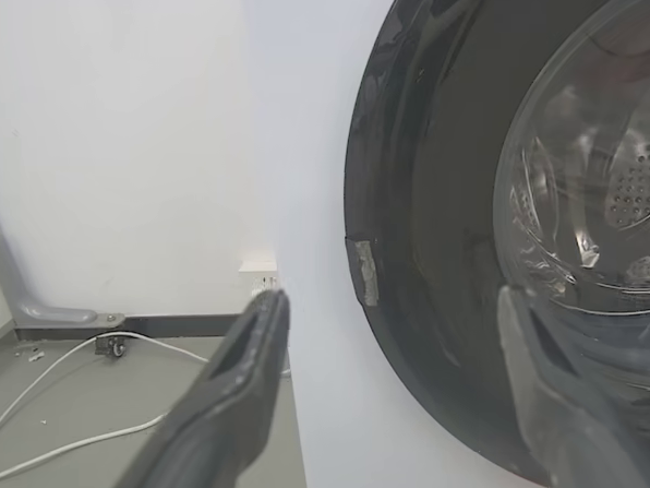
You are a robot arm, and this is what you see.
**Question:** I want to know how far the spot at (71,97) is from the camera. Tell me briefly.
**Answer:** Roughly 93.6cm from the viewpoint.

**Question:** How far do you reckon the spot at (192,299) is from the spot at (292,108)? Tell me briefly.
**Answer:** About 85.2cm.

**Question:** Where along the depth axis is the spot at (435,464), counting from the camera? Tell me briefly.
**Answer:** Roughly 45.3cm.

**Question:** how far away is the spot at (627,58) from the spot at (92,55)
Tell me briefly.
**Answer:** approx 81.2cm

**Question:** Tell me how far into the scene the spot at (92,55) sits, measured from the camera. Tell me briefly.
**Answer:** Maybe 89.6cm.

